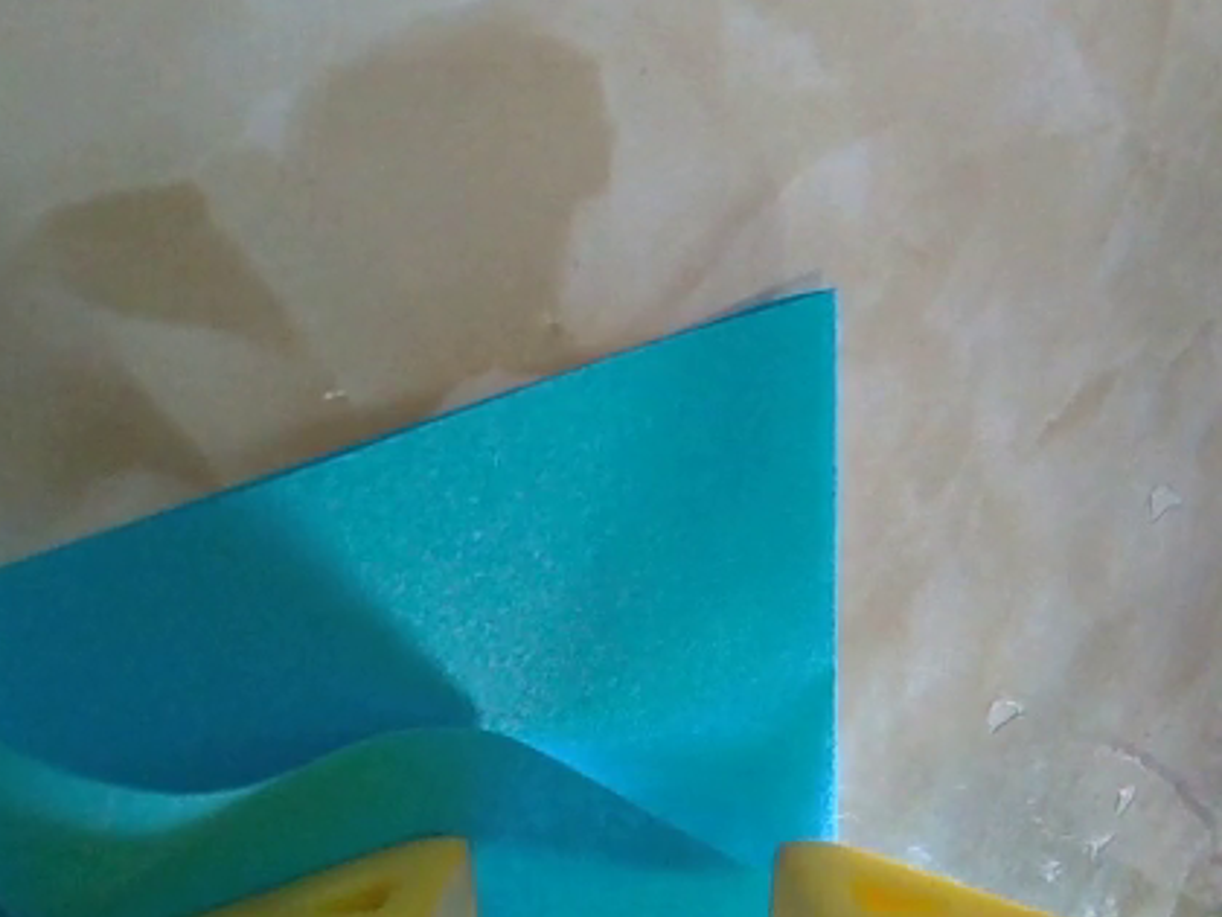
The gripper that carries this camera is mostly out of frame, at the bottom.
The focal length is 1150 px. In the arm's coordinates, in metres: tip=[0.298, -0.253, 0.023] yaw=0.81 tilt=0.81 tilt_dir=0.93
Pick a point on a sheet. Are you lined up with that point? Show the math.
Sheet: at (574, 560)
Spot straight below the gripper: (552, 851)
Gap right in the picture ≈ 0.003 m
Gap up in the picture ≈ 0.028 m
Picture right, in the arm's axes = (cos(yaw), sin(yaw)) = (cos(0.81), sin(0.81)) = (0.689, 0.724)
Picture up, in the arm's axes = (-sin(yaw), cos(yaw)) = (-0.724, 0.689)
Move = gap right × picture right + gap up × picture up = 0.003 × (0.689, 0.724) + 0.028 × (-0.724, 0.689) = (-0.018, 0.021) m
New position = tip + move = (0.298, -0.253) + (-0.018, 0.021) = (0.280, -0.232) m
Distance to move = √((-0.018)² + 0.021²) = 0.028 m
Lined up (within 0.02 m)? 0.028 ≥ 0.02, so no
